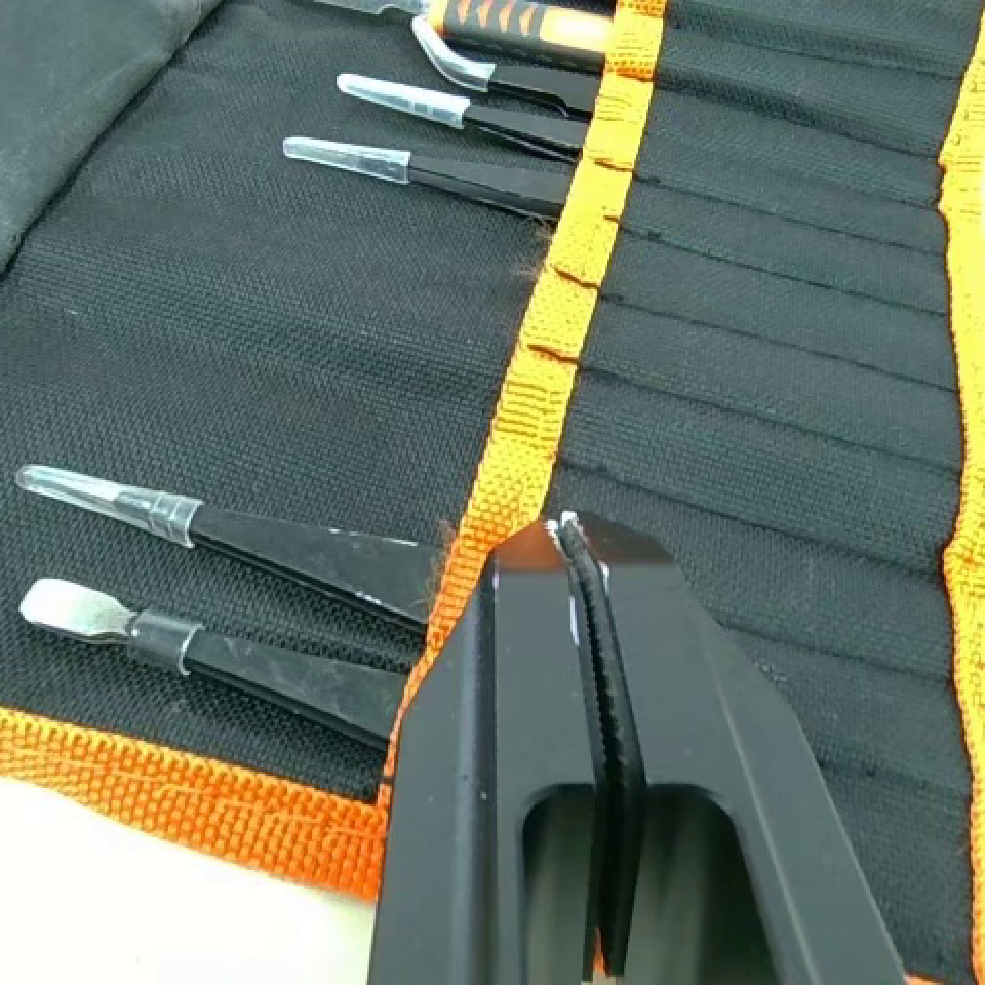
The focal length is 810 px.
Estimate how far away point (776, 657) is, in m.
0.108
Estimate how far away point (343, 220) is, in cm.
14.8
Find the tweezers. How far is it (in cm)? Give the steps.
Pixel: (555, 138)
Endpoints: (339, 89), (581, 144)
Size in pixels = sqrt((581 - 339)^2 + (144 - 89)^2) = 248 px
Actual size ≈ 5.2 cm
Distance = focal length * actual size / size in pixels = 810 * 5.2 / 248 = 17.0 cm
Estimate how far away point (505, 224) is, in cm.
15.0
